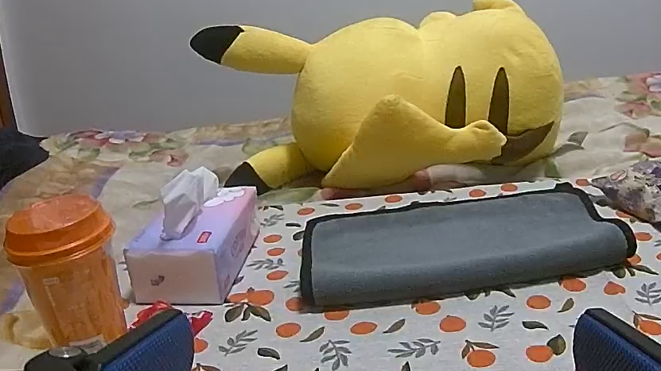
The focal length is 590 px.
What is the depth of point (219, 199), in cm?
58.8
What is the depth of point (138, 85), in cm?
180.8
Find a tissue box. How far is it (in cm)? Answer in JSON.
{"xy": [198, 267], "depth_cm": 48.9}
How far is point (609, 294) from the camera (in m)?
0.468
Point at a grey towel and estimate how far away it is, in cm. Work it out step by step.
Pixel: (428, 249)
Edges: (301, 266), (626, 224)
Size in the image = √((626 − 301)² + (266 − 224)²) = 328 px
Real size ≈ 29.9 cm
Distance from the camera = focal length × real size ÷ size in the image = 590 × 29.9 ÷ 328 = 53.8 cm
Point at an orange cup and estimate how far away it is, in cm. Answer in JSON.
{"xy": [56, 242], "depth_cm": 33.9}
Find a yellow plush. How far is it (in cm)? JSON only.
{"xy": [392, 98], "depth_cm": 69.0}
